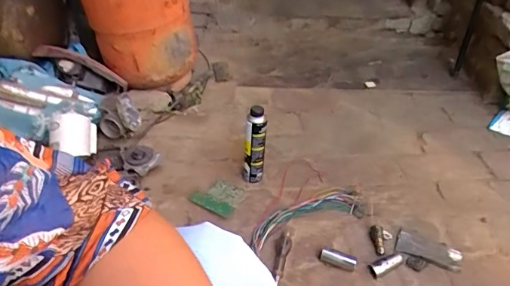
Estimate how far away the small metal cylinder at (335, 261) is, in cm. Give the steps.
Edges: (319, 252), (356, 265)
Real span ≈ 8.4 cm
Span in the image = √((356 - 319)² + (265 - 252)²) = 39 px
Focal length ≈ 430 px
Distance from the camera = focal length · real span / span in the image = 430 · 8.4 / 39 = 92.6 cm
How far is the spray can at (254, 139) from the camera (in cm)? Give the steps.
Edges: (258, 104), (251, 183)
Real span ≈ 19.6 cm
Span in the image = √((258 - 251)² + (183 - 104)²) = 79 px
Distance from the camera = focal length · real span / span in the image = 430 · 19.6 / 79 = 106.7 cm
